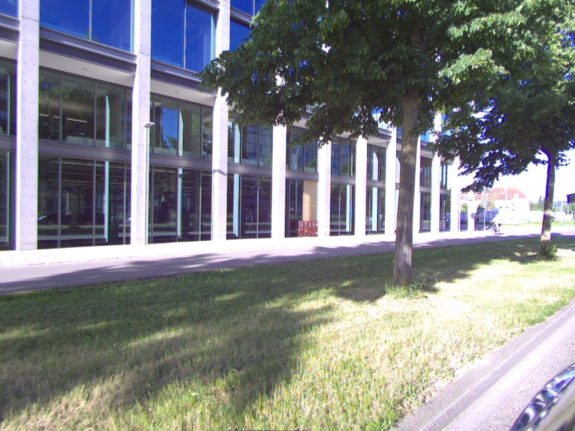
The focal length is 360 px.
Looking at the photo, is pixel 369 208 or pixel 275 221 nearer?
pixel 275 221

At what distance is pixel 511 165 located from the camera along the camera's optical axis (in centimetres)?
1550

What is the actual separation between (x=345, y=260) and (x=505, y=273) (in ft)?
12.9

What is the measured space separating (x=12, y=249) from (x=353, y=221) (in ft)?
75.4

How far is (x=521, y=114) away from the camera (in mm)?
11752

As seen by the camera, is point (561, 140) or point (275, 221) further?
point (275, 221)

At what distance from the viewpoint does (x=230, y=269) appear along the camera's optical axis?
9.05 metres

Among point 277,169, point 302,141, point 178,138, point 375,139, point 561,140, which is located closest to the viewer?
point 302,141

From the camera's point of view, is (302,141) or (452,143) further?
(452,143)

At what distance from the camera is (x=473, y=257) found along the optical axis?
40.4ft

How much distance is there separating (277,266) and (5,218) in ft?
33.4

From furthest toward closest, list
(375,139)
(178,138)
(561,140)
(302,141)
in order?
(375,139), (178,138), (561,140), (302,141)

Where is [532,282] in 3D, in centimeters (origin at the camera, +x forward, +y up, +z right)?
(771, -133, 504)

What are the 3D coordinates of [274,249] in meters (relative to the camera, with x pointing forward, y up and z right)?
(13.31, -1.23, -0.50)

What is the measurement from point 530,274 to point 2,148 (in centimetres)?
1658

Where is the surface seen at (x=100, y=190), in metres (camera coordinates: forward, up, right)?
(14.51, 0.99, -7.85)

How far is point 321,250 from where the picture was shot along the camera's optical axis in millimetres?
13573

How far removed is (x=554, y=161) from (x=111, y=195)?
1811cm

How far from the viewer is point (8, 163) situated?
12.3 m

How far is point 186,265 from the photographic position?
9426 mm

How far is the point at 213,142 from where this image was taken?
644 inches

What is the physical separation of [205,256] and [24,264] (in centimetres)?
473

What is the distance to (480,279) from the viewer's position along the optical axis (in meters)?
8.02
